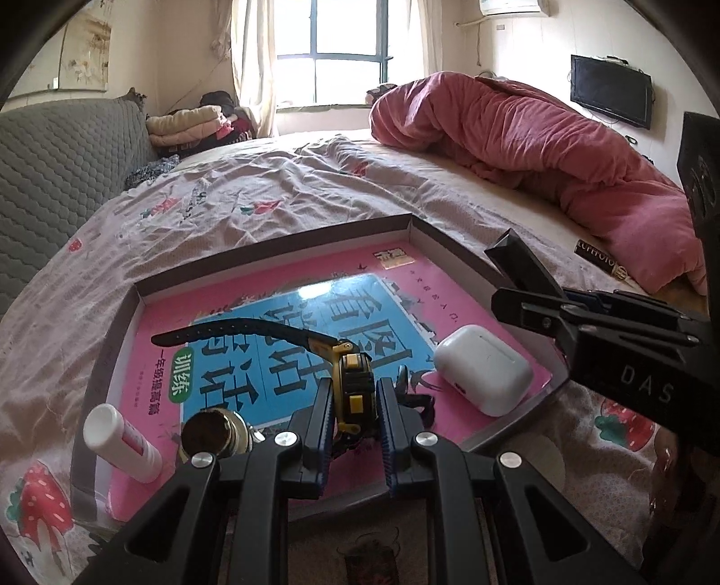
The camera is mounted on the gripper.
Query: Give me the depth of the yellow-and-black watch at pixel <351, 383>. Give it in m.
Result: 0.106 m
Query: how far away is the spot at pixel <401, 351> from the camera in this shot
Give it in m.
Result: 0.174 m
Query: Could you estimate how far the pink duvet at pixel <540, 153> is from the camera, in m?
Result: 0.374 m
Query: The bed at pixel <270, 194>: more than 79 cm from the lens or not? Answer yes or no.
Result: no
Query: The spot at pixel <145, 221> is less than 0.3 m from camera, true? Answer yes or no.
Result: no
